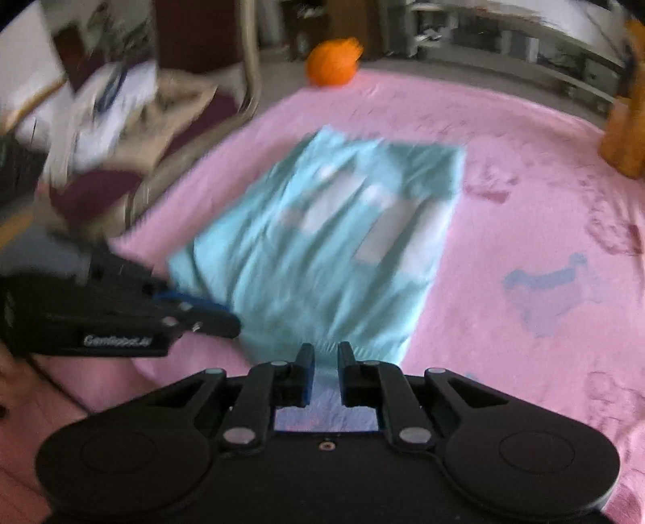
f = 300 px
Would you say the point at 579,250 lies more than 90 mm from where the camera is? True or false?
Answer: true
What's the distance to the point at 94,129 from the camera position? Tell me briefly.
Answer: Estimated at 283 mm.
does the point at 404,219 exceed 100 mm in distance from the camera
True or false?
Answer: true
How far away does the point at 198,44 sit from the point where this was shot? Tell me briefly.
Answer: About 429 mm.
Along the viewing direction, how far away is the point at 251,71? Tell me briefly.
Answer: About 434 mm from the camera.
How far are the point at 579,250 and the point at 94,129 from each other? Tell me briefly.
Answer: ~589 mm
